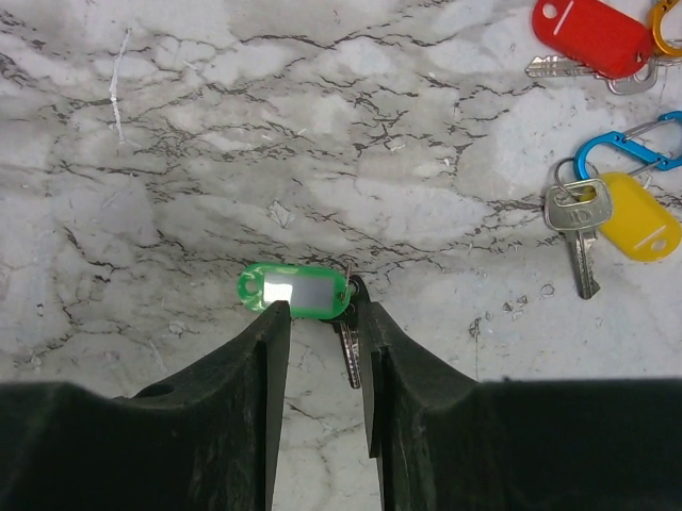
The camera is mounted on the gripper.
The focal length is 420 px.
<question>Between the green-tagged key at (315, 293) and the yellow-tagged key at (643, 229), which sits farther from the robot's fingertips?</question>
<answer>The yellow-tagged key</answer>
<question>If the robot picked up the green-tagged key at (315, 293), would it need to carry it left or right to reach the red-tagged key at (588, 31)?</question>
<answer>Right</answer>
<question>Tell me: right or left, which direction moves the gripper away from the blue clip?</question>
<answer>Left</answer>
